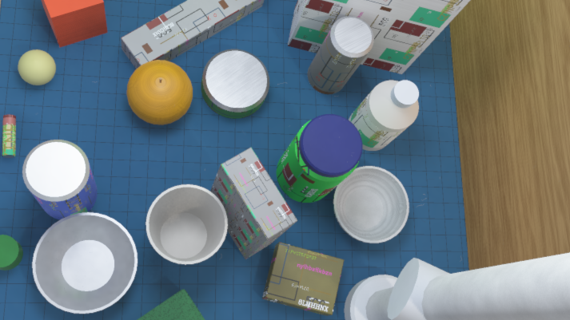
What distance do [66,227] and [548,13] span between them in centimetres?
66.9

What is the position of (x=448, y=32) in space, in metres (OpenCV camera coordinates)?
(0.233, -0.183, 0.994)

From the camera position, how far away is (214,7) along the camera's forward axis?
89.7 centimetres

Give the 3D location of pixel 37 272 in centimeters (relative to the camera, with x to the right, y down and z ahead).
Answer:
(-27.2, 12.4, 78.1)

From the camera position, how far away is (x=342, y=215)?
0.89 metres

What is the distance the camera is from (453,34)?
1.22 m

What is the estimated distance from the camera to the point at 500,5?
105.7 cm

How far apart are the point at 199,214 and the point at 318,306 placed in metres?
0.18

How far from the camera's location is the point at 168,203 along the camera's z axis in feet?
2.65

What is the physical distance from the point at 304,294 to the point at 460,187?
266 mm

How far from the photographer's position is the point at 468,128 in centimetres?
114.9

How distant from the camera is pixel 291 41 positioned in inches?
36.42

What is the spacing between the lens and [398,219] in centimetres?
88.4

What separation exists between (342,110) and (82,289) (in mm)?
395

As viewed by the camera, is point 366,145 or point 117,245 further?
point 366,145
